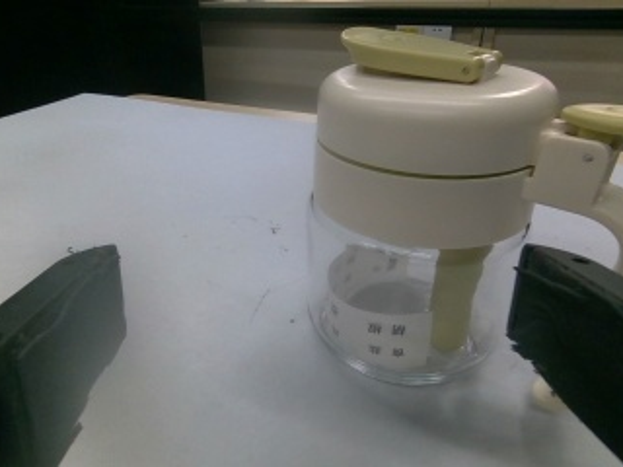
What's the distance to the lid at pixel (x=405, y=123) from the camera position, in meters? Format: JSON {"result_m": 0.119}
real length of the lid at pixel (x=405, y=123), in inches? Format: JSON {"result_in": 2.6}
